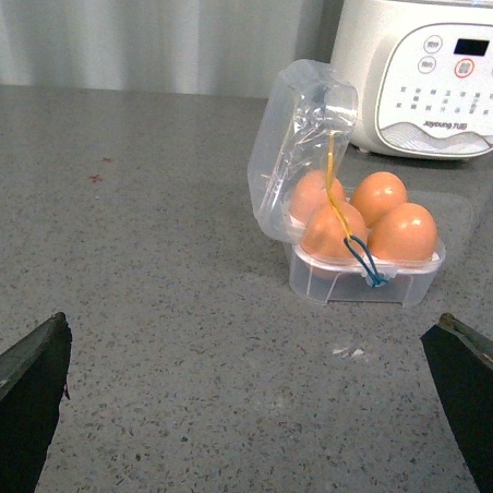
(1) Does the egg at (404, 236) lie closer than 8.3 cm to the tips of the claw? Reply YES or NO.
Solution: NO
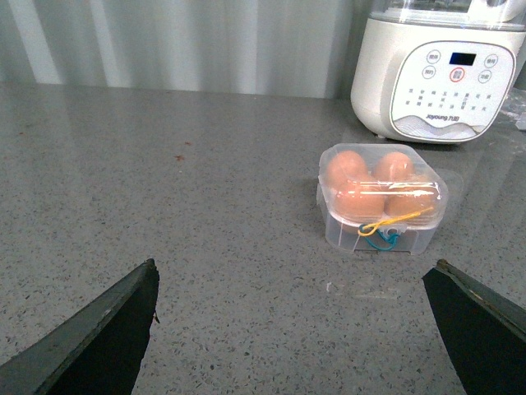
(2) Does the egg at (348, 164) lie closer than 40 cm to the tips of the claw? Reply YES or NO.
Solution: YES
